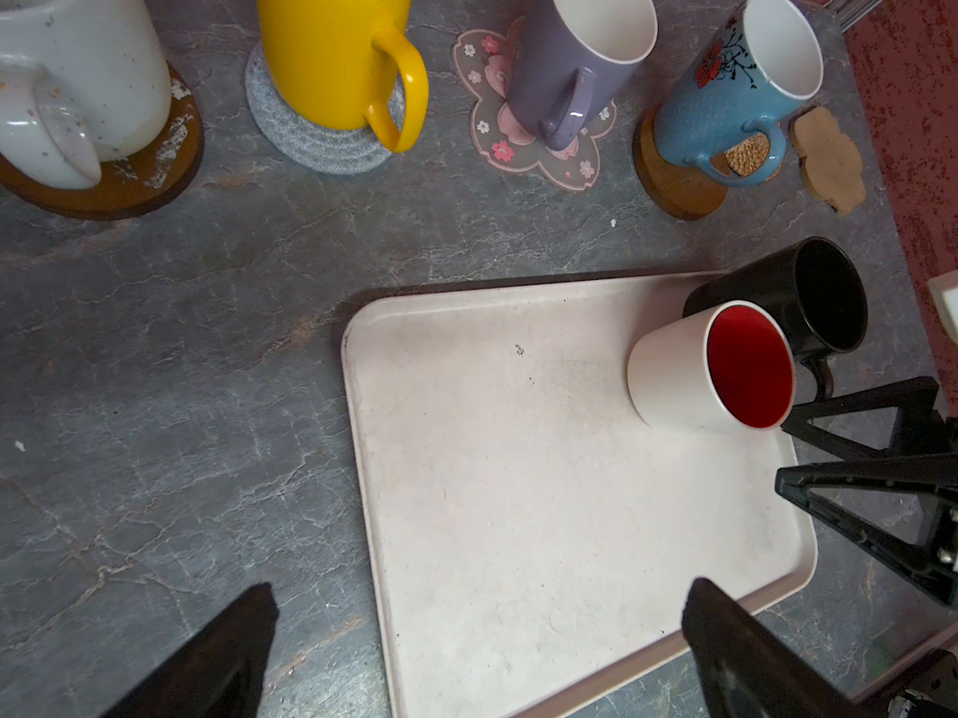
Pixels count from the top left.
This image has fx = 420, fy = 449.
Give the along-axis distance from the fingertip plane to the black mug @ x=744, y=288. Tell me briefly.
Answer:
Approximately 0.252 m.
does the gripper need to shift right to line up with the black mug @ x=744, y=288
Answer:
Yes
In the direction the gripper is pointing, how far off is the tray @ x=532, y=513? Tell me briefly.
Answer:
Estimated 0.158 m.
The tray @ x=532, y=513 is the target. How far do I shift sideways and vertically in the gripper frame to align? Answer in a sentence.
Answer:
The gripper should go 0.038 m to the right and 0.133 m down.
